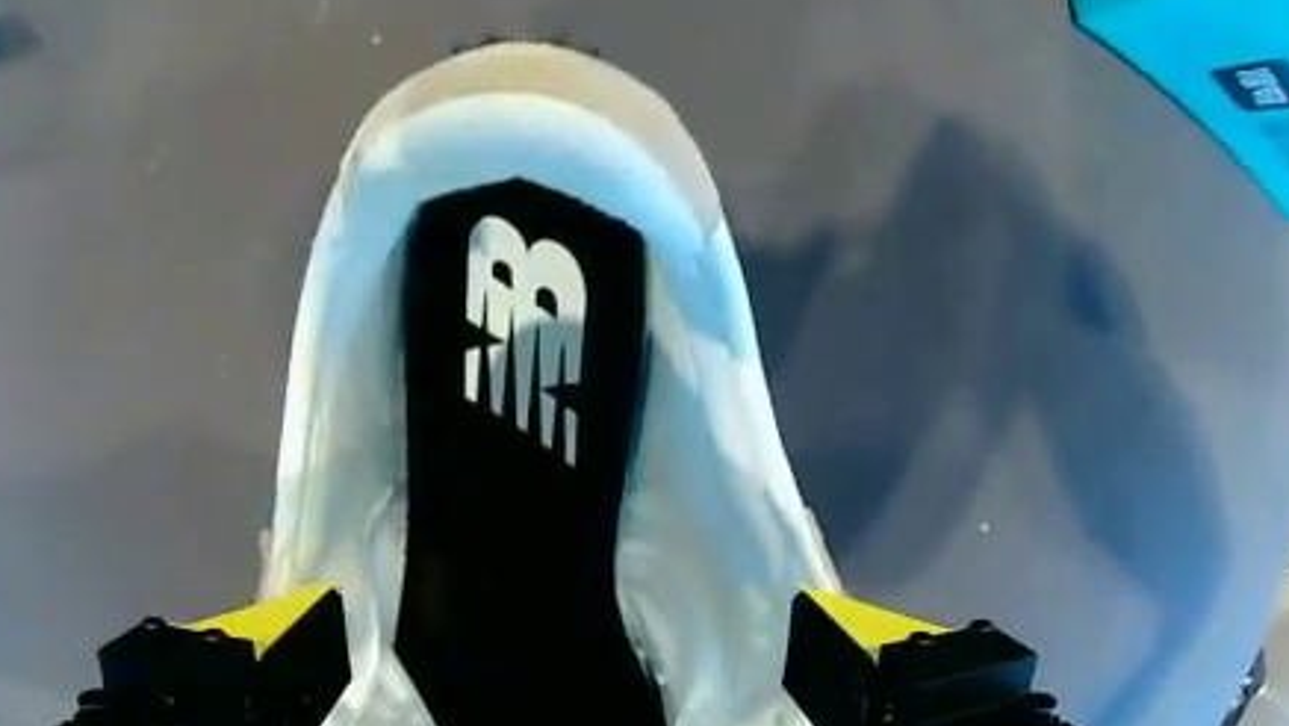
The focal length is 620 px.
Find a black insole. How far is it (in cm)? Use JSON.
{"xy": [523, 503], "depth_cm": 15.6}
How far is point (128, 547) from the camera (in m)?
0.189
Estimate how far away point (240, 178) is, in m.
0.174
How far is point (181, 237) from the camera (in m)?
0.175
